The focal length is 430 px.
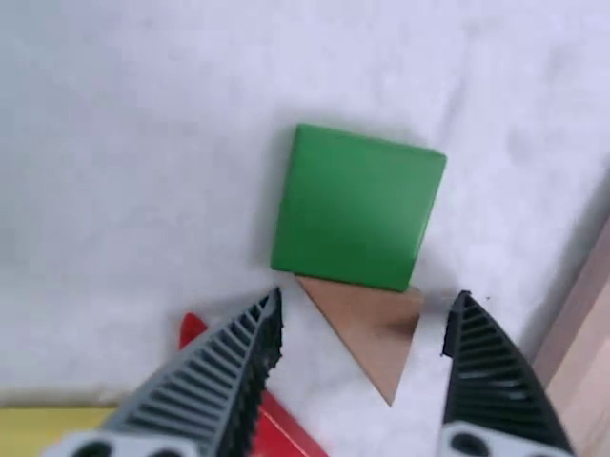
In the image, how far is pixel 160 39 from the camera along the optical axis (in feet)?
0.317

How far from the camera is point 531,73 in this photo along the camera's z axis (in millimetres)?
103

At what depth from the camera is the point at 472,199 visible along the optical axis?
11.1cm

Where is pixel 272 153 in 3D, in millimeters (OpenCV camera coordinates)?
(-8, -18, 105)

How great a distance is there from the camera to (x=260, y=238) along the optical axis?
111mm

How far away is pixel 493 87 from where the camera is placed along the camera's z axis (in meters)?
0.103

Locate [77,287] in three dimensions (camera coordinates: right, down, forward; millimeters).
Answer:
(-59, 15, 113)

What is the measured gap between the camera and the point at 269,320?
0.107 m

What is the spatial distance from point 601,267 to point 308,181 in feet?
0.266

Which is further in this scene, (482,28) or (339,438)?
(339,438)

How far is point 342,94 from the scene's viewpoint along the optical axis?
10.2 centimetres

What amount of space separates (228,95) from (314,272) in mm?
47

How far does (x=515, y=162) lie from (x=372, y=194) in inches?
1.53

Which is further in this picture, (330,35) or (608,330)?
(608,330)

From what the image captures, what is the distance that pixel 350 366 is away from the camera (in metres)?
0.125

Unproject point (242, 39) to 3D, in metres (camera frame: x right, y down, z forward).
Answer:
(-0.014, -0.043, 0.097)

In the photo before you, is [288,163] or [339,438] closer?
[288,163]

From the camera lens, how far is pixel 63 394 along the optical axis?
123 mm

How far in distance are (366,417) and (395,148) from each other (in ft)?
0.270

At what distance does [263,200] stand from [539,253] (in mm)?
75

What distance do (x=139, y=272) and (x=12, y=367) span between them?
0.048 m
